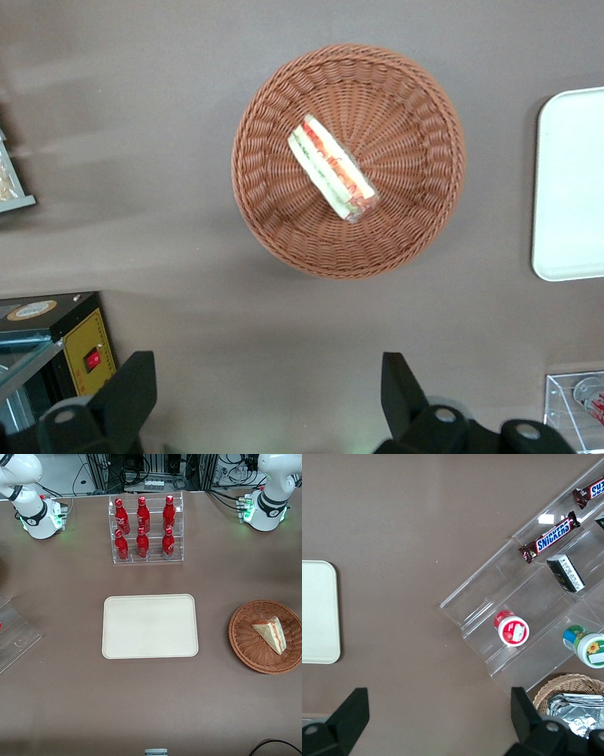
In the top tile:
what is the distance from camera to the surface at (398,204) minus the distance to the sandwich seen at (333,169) 93 millimetres
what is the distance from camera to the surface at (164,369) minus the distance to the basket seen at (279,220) 88 millimetres
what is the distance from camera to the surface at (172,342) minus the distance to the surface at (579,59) 120 millimetres
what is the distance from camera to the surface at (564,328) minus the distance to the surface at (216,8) 97 millimetres
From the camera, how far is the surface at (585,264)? 563 millimetres
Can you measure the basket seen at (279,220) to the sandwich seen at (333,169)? 132 millimetres
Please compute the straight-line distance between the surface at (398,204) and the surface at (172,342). 416 millimetres
